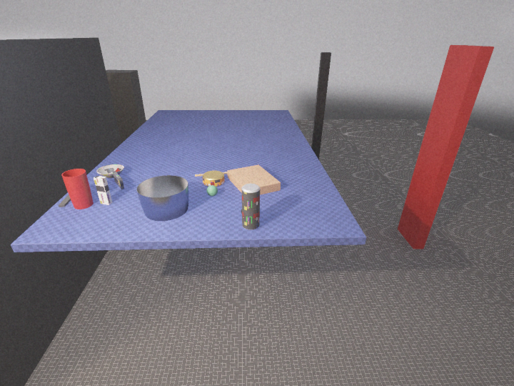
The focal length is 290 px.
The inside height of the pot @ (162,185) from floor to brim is 8.3 cm.
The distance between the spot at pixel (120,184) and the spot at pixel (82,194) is 15.2 cm.
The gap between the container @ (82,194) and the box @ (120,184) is 10.8 cm.
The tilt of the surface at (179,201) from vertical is 4 deg.
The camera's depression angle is 28 deg.
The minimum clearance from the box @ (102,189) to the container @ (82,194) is 2.1 cm.
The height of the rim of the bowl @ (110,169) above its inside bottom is 2.7 cm.
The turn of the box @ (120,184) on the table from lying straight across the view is 52 deg.
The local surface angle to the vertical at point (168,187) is 6 deg.
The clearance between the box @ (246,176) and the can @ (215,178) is 2.3 cm.
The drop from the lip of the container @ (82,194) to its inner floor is 11.8 cm.
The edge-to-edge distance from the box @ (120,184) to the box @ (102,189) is 9.0 cm.
